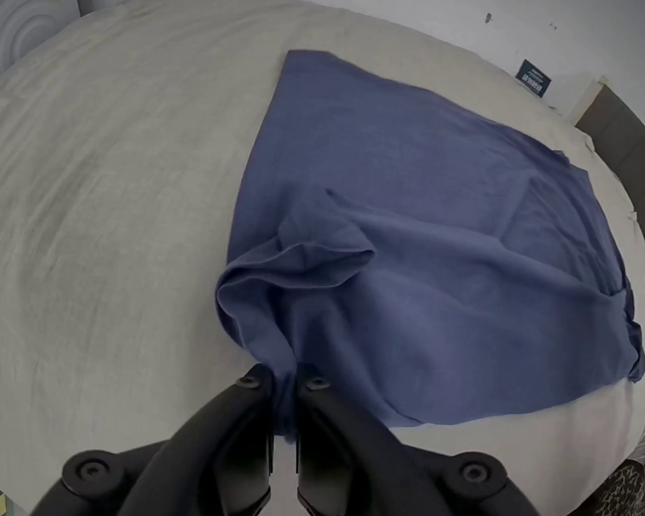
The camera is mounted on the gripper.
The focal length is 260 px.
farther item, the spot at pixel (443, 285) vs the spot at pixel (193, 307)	spot at pixel (443, 285)
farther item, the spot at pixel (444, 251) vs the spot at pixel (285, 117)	spot at pixel (285, 117)
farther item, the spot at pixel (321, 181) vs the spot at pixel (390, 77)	spot at pixel (390, 77)
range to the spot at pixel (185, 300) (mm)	119
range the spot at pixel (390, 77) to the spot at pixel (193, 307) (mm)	343
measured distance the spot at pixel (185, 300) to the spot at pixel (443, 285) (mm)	154
